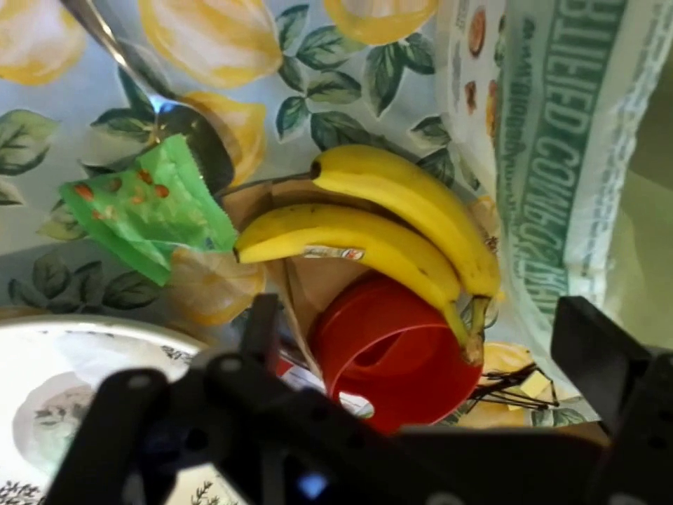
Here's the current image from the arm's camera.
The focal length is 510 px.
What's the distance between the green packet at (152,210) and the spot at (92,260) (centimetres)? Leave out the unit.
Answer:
8.1
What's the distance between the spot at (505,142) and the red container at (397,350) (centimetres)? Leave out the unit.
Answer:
29.9
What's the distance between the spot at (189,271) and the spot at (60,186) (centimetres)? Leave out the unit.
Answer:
10.5
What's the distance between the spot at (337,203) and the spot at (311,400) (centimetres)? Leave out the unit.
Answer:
28.7
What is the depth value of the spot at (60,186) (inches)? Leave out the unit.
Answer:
12.2
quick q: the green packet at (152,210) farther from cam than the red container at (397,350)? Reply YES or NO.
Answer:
NO.
